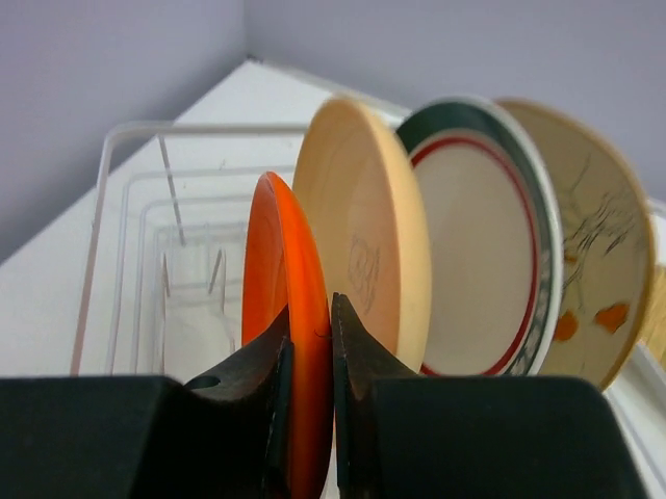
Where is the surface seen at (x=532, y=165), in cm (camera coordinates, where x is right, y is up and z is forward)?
(8.7, 3.8, 18.1)

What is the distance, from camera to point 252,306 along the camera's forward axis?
0.230 meters

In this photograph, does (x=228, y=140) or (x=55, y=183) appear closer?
(x=55, y=183)

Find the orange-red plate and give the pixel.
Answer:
[280, 260]

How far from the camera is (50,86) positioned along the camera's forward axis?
0.343 metres

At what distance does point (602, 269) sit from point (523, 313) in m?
0.050

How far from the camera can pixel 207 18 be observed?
1.633 ft

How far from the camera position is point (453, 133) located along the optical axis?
0.245 m

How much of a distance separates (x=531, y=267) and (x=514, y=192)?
0.039 meters

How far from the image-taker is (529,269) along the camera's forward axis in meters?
0.196

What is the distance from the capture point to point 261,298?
0.223 m

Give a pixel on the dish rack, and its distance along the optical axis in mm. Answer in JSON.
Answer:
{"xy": [178, 130], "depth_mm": 297}

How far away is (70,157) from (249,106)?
212 mm

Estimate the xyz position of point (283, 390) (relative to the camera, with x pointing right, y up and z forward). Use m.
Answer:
(-0.010, -0.027, 0.082)

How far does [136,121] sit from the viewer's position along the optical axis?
45.2 cm

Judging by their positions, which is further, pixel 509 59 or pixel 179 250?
pixel 509 59

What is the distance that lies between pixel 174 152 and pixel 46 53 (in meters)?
0.139

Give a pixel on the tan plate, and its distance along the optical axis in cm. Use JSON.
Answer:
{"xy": [359, 229], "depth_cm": 23.9}

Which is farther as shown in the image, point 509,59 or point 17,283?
point 509,59

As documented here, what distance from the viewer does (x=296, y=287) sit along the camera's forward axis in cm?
11.5
